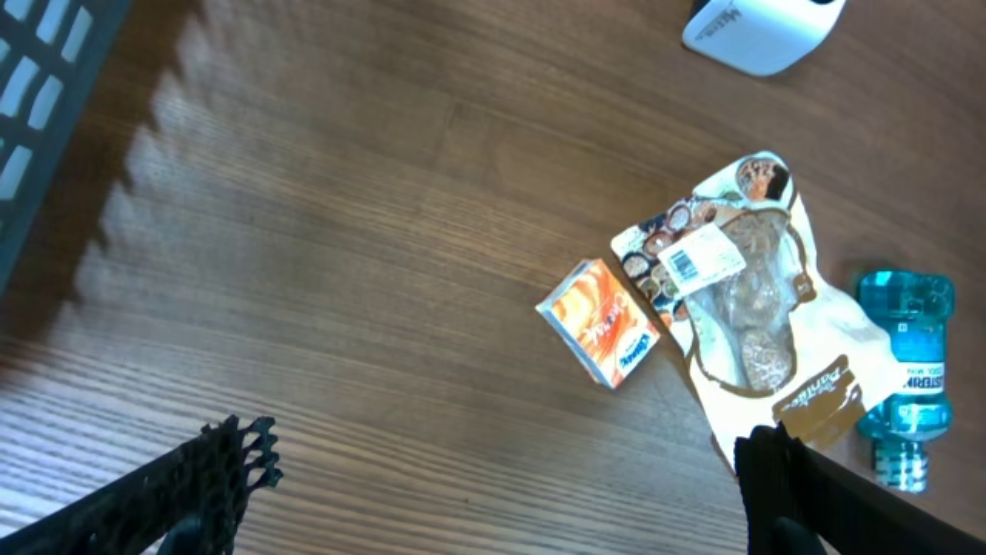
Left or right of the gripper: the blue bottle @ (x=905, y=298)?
right
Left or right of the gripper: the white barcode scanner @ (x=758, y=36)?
right
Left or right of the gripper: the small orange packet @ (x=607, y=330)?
right
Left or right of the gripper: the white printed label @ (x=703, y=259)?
right
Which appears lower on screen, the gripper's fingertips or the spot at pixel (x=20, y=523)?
The spot at pixel (x=20, y=523)
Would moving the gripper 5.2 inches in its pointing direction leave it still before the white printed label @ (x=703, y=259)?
Yes
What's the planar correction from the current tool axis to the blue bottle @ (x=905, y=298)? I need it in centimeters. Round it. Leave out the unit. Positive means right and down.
[32, 11]
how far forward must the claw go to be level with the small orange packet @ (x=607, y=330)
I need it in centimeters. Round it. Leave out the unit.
21
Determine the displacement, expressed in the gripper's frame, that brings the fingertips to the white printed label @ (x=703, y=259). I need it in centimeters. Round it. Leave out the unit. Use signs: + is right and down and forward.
[15, 7, 25]
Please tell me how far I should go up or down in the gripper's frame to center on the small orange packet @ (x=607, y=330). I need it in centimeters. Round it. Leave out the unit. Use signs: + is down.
10
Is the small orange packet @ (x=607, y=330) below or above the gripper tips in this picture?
Above
